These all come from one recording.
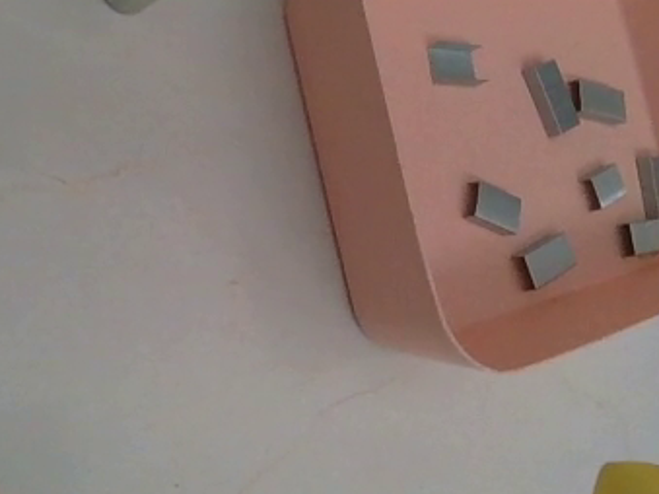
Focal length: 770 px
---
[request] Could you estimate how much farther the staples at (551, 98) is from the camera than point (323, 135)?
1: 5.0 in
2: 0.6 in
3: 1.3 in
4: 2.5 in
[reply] 4
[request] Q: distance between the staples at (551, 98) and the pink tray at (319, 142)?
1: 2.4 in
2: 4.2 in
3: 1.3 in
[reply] 2
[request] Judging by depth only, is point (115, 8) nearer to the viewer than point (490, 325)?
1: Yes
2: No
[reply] 1
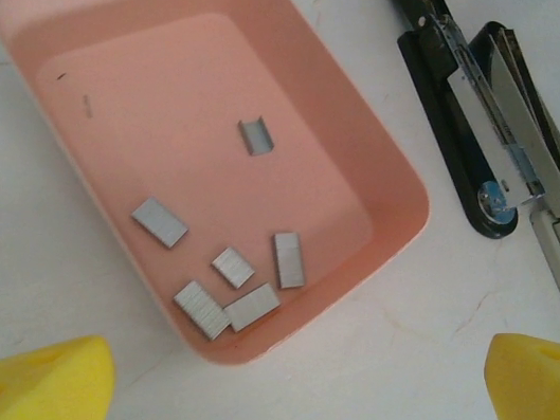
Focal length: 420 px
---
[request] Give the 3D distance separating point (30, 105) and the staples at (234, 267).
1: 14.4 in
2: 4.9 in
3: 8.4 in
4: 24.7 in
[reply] 2
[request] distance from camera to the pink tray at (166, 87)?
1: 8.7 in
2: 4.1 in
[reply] 1
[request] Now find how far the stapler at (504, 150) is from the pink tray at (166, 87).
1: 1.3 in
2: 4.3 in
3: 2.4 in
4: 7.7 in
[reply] 4
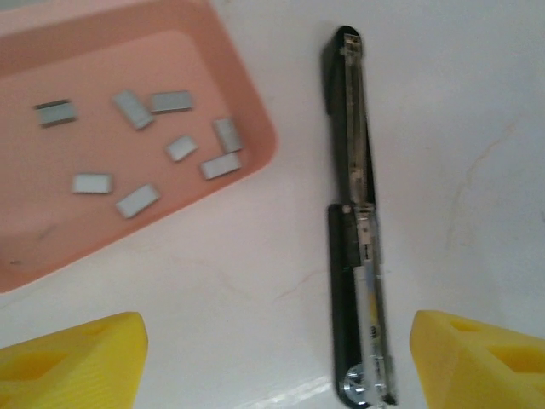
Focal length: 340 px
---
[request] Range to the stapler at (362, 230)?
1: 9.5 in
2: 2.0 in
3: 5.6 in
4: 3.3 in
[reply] 1
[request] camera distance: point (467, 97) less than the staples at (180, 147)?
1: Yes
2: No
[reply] 2
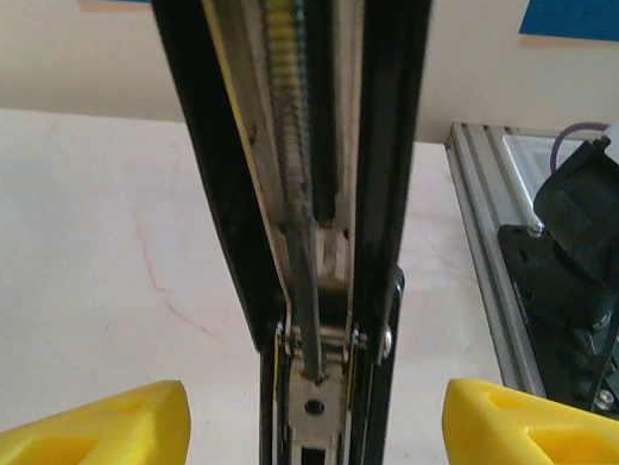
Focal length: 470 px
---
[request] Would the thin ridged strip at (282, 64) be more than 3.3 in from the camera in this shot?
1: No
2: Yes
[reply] 1
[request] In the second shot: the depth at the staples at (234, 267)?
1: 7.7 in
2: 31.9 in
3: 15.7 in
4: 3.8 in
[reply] 1
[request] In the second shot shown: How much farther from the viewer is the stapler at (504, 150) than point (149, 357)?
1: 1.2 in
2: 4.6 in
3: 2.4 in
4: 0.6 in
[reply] 3
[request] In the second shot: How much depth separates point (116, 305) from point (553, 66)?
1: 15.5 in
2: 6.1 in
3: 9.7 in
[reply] 2
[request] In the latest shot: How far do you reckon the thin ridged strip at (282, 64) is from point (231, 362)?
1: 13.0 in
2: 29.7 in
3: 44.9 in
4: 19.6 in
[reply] 1
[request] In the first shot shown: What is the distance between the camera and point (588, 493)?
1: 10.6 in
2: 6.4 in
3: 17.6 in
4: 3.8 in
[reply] 1
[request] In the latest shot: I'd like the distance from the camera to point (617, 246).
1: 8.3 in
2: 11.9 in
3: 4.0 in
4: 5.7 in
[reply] 2
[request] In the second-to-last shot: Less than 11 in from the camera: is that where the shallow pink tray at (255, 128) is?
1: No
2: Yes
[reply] 2
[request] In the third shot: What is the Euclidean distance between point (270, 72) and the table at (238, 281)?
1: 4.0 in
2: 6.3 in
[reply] 2
